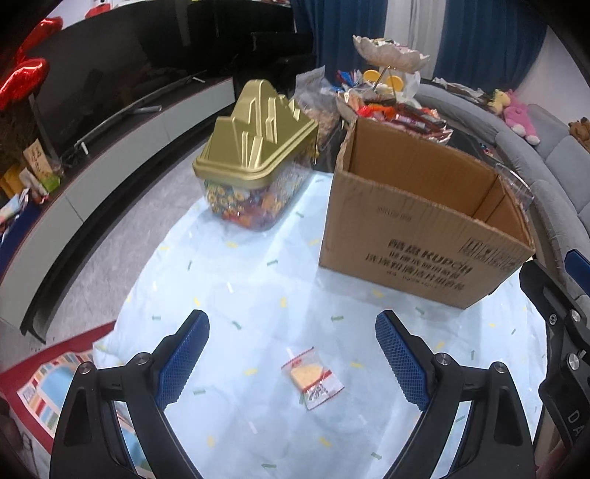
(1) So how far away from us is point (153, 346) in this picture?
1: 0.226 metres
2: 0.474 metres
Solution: 1
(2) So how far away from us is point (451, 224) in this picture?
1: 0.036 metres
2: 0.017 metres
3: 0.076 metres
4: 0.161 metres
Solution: 4
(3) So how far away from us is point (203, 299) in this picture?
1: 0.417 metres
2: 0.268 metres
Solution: 2
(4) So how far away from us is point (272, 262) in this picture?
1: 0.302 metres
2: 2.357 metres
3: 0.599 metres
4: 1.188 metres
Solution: 1
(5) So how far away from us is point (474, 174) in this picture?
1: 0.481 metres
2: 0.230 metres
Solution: 2
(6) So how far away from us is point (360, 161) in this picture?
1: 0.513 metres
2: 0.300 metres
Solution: 2
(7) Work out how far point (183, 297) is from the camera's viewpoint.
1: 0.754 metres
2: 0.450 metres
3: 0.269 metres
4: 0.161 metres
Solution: 3
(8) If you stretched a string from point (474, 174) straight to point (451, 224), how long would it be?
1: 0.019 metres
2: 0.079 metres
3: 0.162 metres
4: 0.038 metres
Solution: 3
